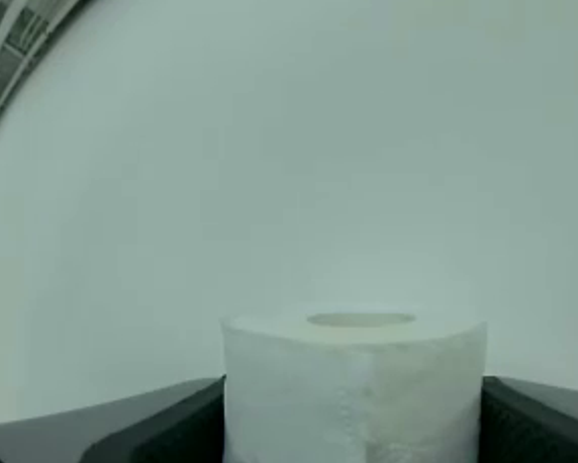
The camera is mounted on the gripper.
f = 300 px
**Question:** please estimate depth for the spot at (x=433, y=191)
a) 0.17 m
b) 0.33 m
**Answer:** a

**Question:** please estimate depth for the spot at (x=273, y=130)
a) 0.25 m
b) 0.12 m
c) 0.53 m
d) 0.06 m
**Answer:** a

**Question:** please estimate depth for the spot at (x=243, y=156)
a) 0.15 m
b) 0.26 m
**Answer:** b

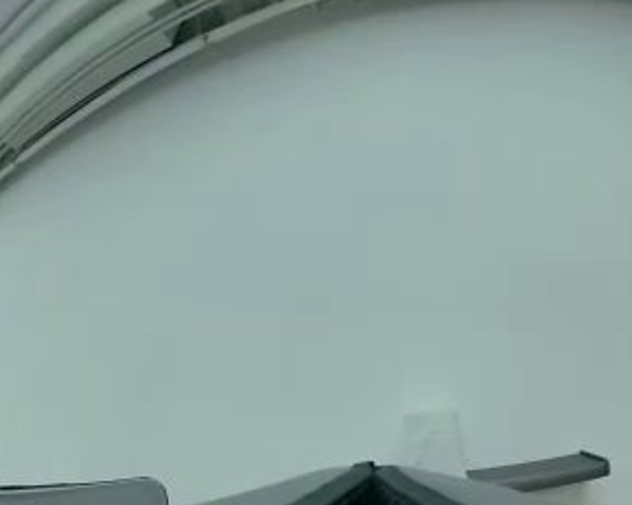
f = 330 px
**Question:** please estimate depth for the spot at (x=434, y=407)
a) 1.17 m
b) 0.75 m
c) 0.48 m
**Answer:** c

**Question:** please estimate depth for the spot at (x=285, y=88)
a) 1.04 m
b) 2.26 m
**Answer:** a

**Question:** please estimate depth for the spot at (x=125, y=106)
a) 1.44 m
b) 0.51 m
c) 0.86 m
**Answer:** a

